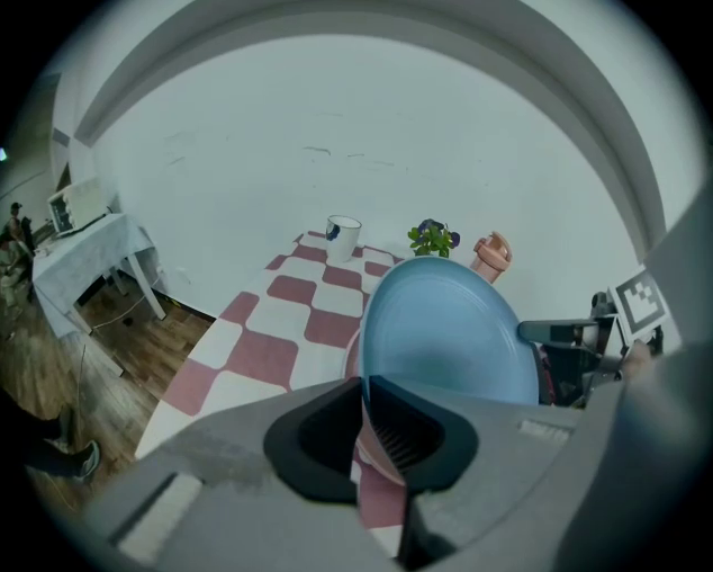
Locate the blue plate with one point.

[450, 337]

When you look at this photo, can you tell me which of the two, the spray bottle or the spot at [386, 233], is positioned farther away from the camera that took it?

not in the image

